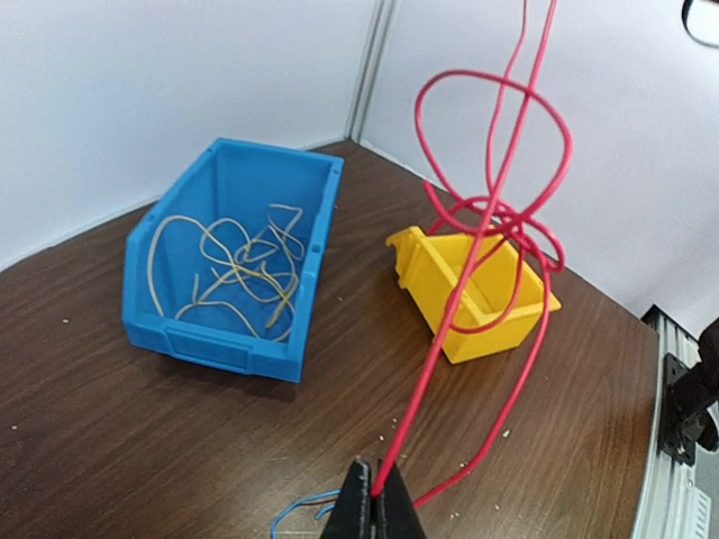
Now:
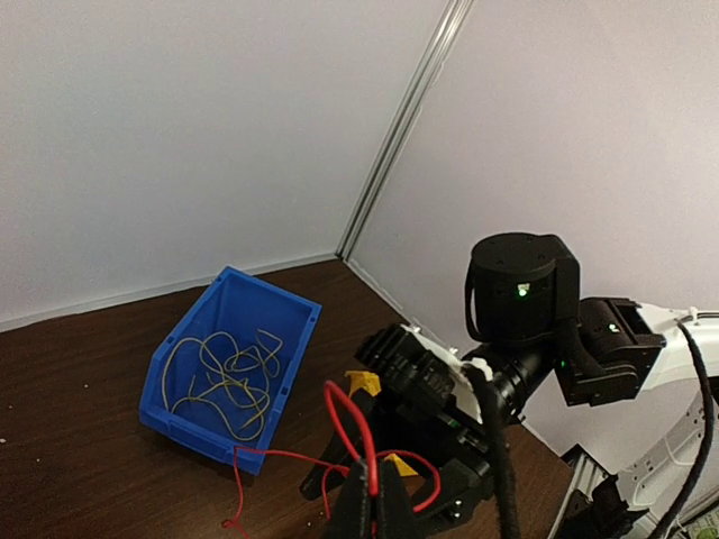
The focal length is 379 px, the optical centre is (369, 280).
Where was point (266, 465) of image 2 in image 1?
[308, 368]
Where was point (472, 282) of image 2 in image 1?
moved
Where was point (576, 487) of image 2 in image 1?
[667, 351]
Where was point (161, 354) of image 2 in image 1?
[139, 235]
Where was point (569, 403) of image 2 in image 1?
moved
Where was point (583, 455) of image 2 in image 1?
[662, 316]
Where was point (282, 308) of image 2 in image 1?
[295, 171]
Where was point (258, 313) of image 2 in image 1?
[267, 187]
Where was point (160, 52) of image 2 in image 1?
out of view
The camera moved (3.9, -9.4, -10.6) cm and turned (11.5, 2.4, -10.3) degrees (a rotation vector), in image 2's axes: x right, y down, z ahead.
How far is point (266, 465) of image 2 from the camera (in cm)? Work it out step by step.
In image 1: (308, 368)
Lens distortion: too large to triangulate
Depth ≈ 41.8 cm
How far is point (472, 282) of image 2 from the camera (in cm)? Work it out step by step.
In image 1: it moved, so can't triangulate
Depth ≈ 23.9 cm
